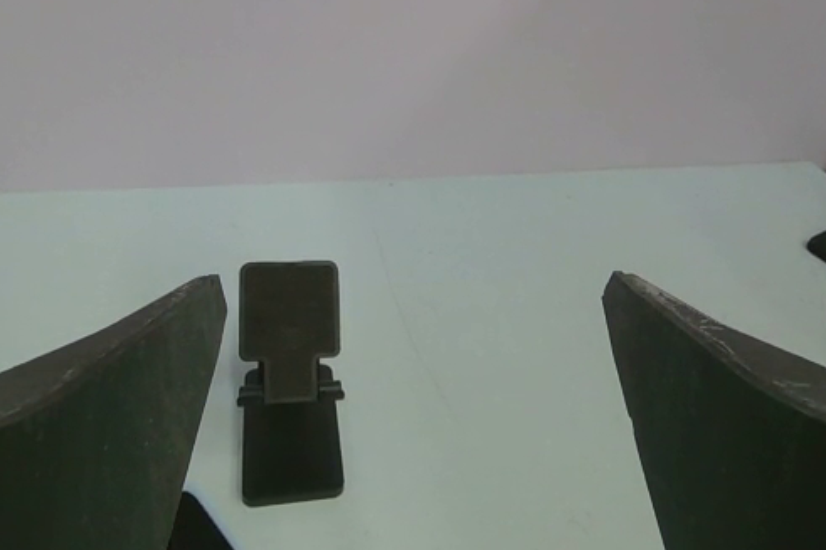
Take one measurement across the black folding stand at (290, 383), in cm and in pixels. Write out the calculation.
Actual size ~ 16.2 cm
Edges: (290, 263), (290, 502)
Apparent size = 502 - 263 = 239 px
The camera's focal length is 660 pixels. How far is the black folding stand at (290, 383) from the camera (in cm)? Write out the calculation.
Distance = focal length * actual size / apparent size = 660 * 16.2 / 239 = 44.7 cm
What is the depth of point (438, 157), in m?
0.789
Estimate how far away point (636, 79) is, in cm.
79.3
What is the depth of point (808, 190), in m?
0.877
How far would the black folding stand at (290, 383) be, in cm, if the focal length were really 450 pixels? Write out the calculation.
Distance = focal length * actual size / apparent size = 450 * 16.2 / 239 = 30.5 cm
